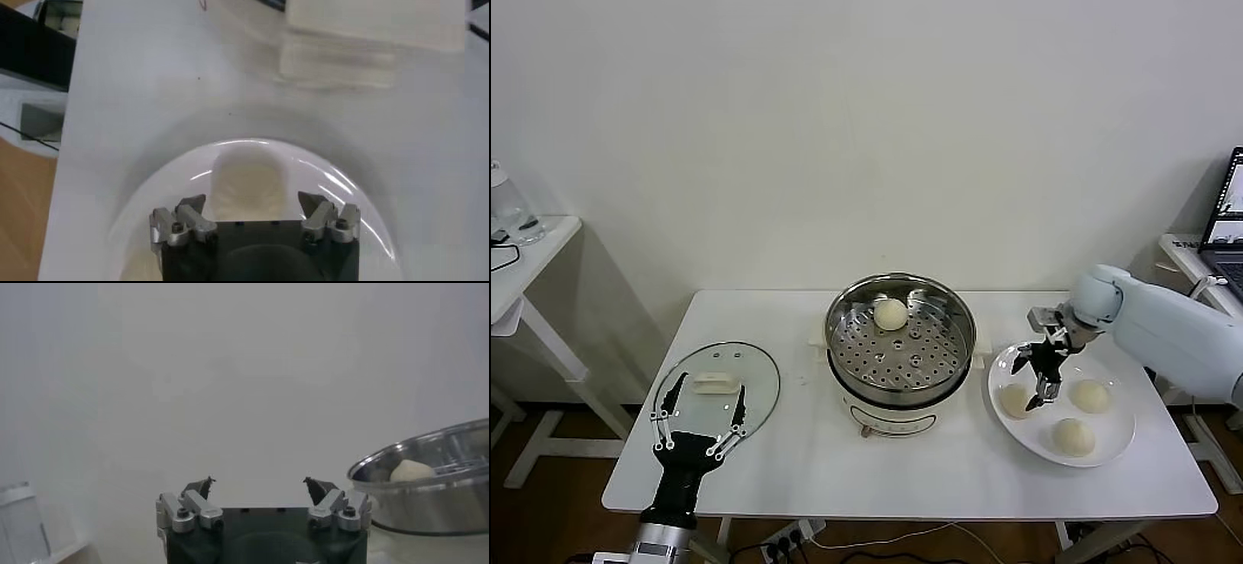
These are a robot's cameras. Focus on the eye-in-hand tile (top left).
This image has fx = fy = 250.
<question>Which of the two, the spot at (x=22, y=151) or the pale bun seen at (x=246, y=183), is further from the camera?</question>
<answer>The spot at (x=22, y=151)</answer>
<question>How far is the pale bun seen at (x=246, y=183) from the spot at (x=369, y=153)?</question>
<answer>15.5 cm</answer>
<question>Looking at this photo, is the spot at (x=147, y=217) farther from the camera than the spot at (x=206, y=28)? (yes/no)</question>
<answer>No</answer>
